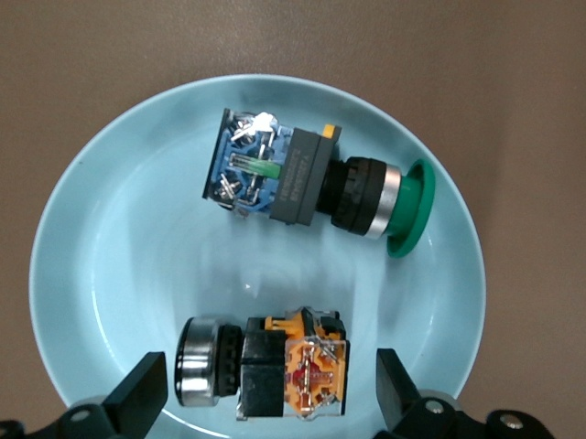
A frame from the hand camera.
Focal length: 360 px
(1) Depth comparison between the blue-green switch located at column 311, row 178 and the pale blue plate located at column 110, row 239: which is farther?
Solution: pale blue plate
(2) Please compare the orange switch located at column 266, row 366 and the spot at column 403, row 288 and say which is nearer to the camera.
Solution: orange switch located at column 266, row 366
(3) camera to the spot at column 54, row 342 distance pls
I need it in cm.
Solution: 14.9
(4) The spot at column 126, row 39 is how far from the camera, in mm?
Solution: 145
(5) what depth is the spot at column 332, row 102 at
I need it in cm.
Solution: 13.2
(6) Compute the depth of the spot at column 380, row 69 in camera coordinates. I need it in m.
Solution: 0.147
